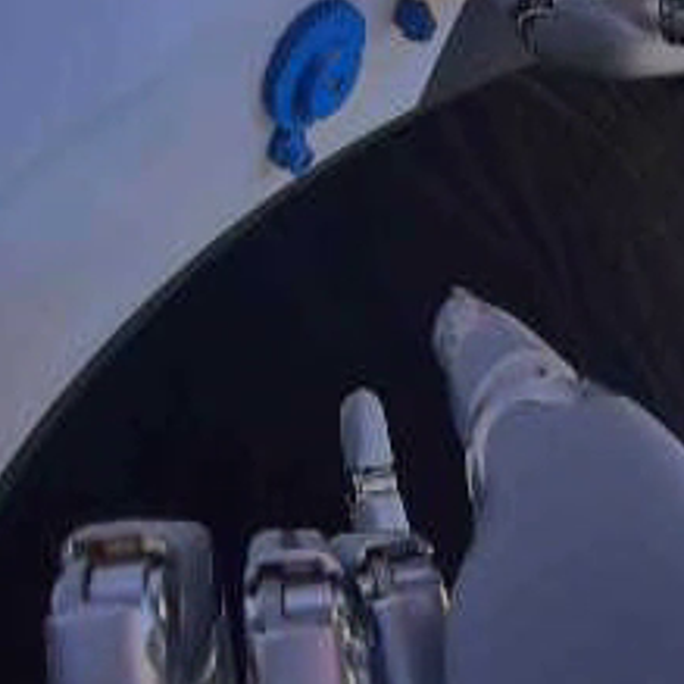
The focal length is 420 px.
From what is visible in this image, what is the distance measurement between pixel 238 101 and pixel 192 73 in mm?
37

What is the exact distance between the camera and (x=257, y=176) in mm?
257

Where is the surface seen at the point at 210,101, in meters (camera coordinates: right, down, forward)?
(-0.062, -0.086, 0.186)

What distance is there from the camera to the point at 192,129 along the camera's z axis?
188mm

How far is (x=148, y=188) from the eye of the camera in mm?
189

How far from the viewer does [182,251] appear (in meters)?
0.242

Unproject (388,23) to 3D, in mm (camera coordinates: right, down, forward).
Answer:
(18, -159, 246)

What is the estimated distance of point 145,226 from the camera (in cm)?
20.2

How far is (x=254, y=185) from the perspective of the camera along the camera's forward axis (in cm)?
26.2

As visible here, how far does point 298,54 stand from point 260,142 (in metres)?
0.052

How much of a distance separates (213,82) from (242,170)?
0.062 m

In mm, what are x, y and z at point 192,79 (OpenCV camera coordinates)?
(-65, -87, 168)

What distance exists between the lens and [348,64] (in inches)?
8.42

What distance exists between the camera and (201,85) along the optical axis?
0.175m

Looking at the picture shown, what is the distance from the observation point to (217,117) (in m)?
0.197
